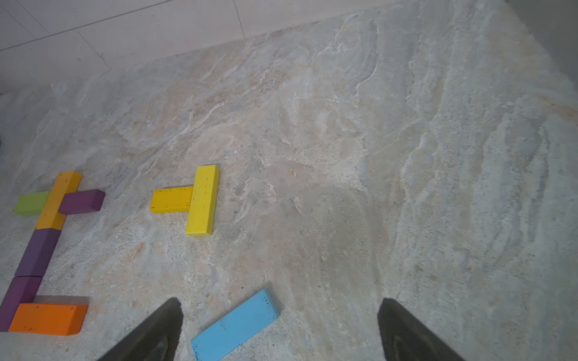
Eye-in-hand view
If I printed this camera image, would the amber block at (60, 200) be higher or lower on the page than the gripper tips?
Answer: Higher
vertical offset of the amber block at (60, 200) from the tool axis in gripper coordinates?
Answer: Down: 64 mm
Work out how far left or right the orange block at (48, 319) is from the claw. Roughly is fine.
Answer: Left: 279 mm
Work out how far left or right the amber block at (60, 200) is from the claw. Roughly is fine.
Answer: Left: 347 mm
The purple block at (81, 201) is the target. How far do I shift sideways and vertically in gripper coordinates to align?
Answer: Left: 304 mm / down: 62 mm
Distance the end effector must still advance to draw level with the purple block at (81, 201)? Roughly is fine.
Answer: Roughly 203 mm
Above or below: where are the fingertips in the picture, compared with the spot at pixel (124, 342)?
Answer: Above
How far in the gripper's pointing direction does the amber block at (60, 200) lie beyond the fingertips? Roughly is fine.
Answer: Roughly 212 mm
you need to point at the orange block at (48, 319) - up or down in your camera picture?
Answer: Down
